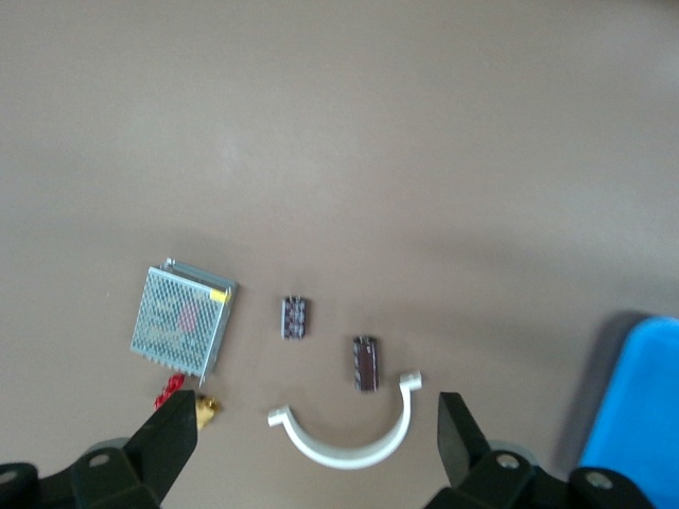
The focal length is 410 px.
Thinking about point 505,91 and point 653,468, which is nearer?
point 505,91

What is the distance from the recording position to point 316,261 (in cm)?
50.5

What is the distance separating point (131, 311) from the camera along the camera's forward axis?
0.537 metres

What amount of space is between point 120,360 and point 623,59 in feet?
2.316

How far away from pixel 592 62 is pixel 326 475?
0.591m

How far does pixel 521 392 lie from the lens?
502mm

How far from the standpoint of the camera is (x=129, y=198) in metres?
0.516

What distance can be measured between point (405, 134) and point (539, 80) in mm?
157

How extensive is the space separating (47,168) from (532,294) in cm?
62.3

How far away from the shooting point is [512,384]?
502mm

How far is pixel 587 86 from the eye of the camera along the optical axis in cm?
44.9

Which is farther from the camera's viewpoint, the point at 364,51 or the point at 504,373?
the point at 504,373

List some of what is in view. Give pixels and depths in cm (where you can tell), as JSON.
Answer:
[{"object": "mesh box", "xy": [181, 323]}, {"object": "dark brown capacitor", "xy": [366, 364], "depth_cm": 49.2}, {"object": "brass fitting", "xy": [209, 405], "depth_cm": 53.0}, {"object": "small dark chip", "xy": [294, 316], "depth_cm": 49.2}, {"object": "white curved clip", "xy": [350, 451], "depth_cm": 53.1}]

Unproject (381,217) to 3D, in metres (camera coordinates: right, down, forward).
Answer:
(0.046, -0.049, 0.490)

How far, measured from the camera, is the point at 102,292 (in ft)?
1.764

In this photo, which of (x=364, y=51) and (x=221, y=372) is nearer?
(x=364, y=51)

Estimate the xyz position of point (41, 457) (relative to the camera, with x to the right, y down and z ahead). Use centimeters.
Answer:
(-42.8, 28.3, 58.1)

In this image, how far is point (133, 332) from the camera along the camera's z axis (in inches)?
21.31
